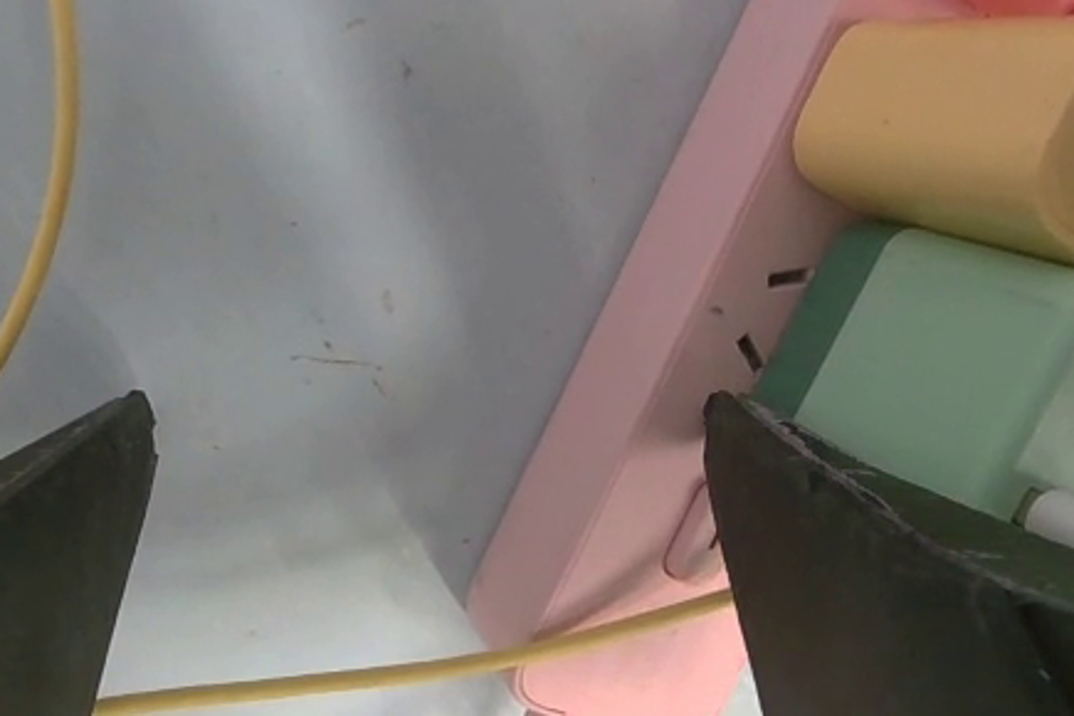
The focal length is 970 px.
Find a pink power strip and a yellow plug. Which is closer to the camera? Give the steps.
Pink power strip: pixel (606, 537), depth: about 15.3 cm
Yellow plug: pixel (1001, 134), depth: about 11.7 cm
Compare the depths: 11.7 < 15.3
Closer: yellow plug
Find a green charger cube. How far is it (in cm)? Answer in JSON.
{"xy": [978, 371], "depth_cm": 12.3}
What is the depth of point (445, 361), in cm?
16.8
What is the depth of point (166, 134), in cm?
14.7
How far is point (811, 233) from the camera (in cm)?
15.2
